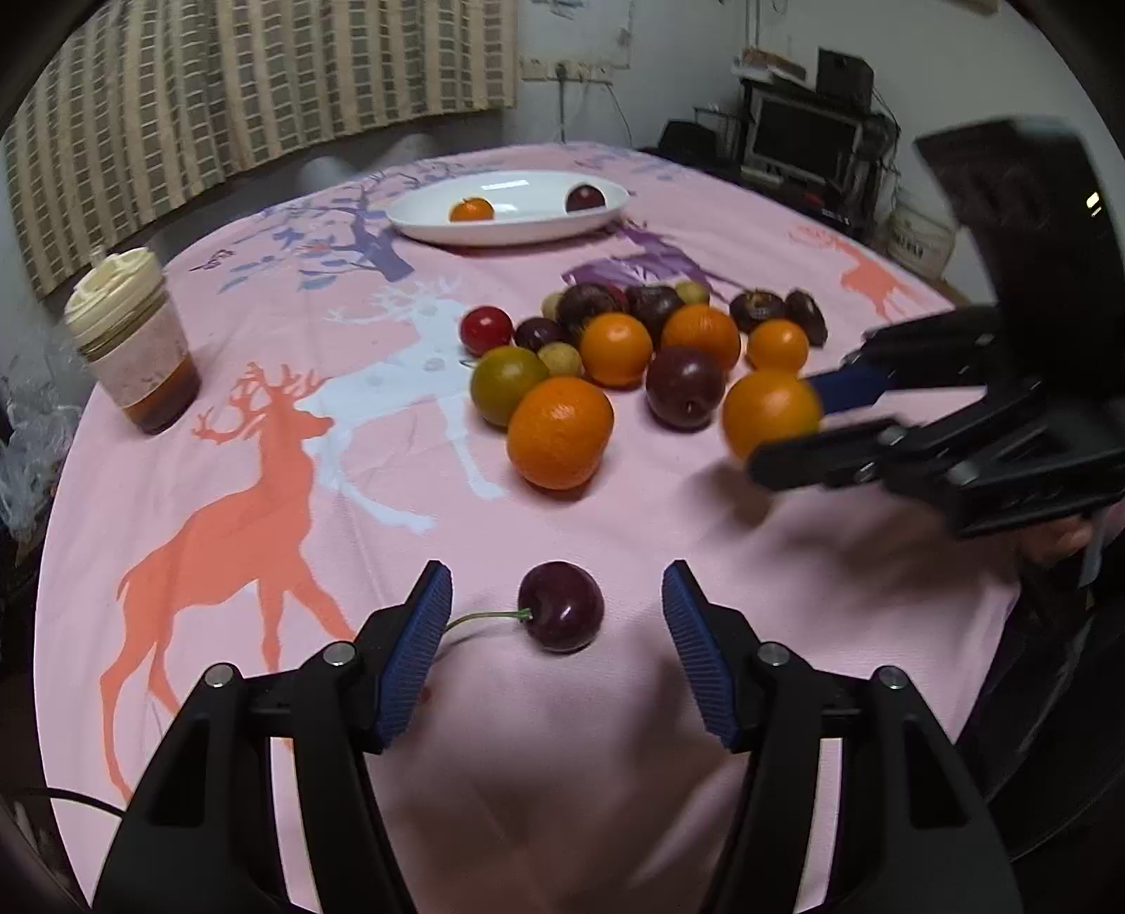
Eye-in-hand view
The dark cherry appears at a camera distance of 126 millimetres.
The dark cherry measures 26 millimetres across.
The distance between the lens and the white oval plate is 318 millimetres.
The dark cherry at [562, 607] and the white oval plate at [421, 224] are 335 millimetres apart.
